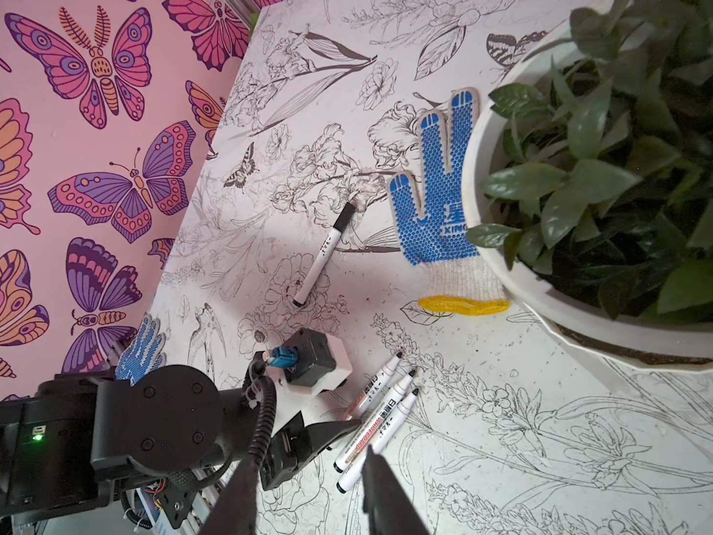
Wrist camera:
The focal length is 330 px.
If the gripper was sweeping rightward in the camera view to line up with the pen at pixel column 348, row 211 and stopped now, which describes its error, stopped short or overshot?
stopped short

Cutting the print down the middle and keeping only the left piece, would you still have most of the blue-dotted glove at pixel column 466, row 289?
no

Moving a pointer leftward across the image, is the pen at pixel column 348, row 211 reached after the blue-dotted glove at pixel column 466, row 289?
yes

